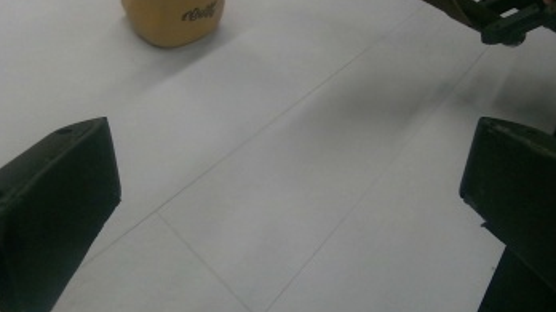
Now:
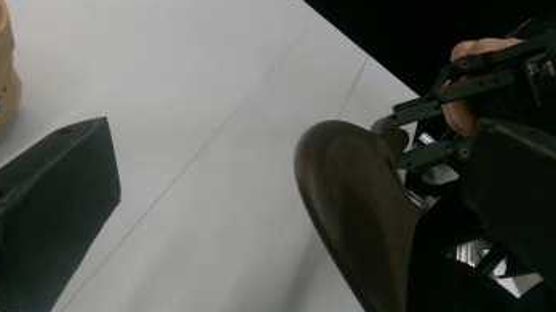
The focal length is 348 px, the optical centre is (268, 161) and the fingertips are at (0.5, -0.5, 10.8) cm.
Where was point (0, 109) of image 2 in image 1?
[214, 13]
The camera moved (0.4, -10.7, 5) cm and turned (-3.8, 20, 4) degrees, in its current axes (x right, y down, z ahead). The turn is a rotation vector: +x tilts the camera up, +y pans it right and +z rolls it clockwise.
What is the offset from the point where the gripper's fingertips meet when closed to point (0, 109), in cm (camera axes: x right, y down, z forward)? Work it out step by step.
In image 1: (214, 13)
Lens distortion: small
With the camera's turn undone = (214, 13) rotated by (3.8, -20, -4) degrees = (58, -28)
Shift in y = -28 - 109 = -137 px
Pixels from centre = -28 - 161 = -189 px
Depth = (focal length * move down - pixels from centre * move ahead) / shift = (348 * (-10.7) - (-189) * 5) / (-137) = (-3723.6 - (-945)) / (-137) = -2778.6 / (-137) = 20.3 cm
Right of the camera ≈ -15.8 cm
Down from the camera ≈ -3.1 cm
From the fingertips = (right, down, depth) - fingertips = (-15.8, -3.1, 20.3) - (0.5, -0.5, 10.8) = (-16.3, -2.6, 9.5) cm
Would the fingertips close on that exact spot? no
